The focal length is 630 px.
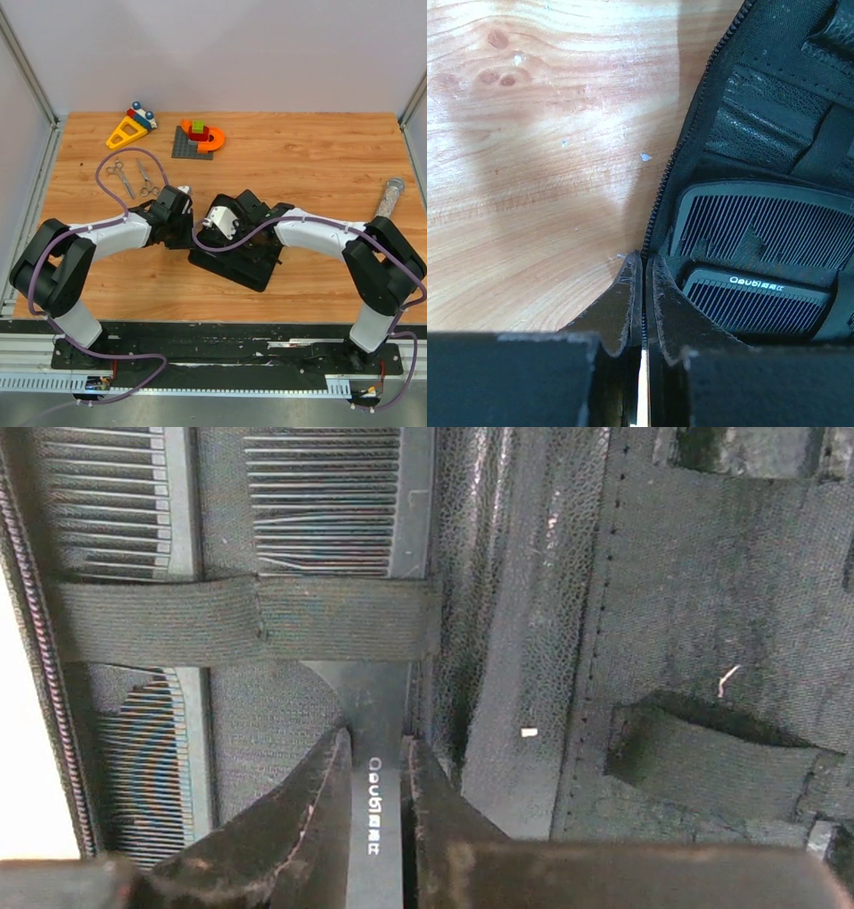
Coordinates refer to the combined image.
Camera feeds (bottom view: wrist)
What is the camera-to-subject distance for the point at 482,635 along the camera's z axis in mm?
137

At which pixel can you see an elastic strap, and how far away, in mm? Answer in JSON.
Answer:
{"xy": [226, 618], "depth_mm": 129}

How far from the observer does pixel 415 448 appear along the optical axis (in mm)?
120

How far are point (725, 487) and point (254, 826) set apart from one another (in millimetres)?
98

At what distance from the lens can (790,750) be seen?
124 millimetres

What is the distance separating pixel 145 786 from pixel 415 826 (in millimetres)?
90

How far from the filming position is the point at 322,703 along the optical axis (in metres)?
0.141

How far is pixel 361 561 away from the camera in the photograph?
0.419 ft

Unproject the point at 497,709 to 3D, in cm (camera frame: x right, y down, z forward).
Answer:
(1.6, 1.0, 14.6)

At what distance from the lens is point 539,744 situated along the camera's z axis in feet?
0.492

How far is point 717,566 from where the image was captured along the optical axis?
12.0 centimetres

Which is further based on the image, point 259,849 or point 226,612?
point 226,612

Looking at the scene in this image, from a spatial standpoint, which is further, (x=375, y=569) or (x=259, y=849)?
(x=375, y=569)

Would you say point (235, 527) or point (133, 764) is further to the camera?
point (133, 764)

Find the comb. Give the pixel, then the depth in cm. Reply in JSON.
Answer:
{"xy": [336, 470], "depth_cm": 12.0}

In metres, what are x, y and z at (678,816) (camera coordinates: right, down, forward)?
(0.057, 0.034, 0.144)

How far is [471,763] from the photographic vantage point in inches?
5.97

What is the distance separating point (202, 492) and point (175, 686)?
0.142 feet
